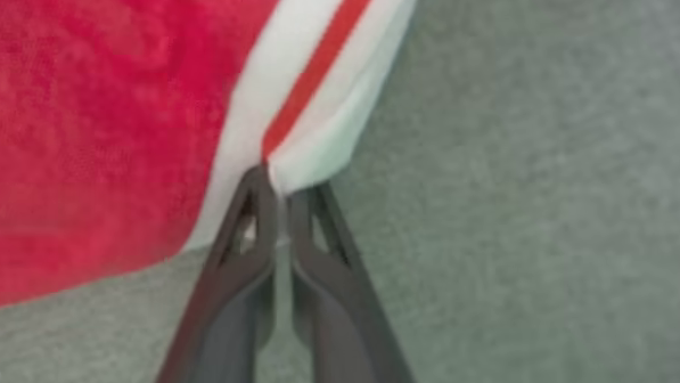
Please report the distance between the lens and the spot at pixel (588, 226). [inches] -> The spot at pixel (588, 226) sits about 4.8 in away.
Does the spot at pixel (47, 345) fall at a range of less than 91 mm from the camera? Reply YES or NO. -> NO
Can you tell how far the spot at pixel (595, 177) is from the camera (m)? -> Somewhere near 0.117 m.
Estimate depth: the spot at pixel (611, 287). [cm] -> Close to 12.4 cm.
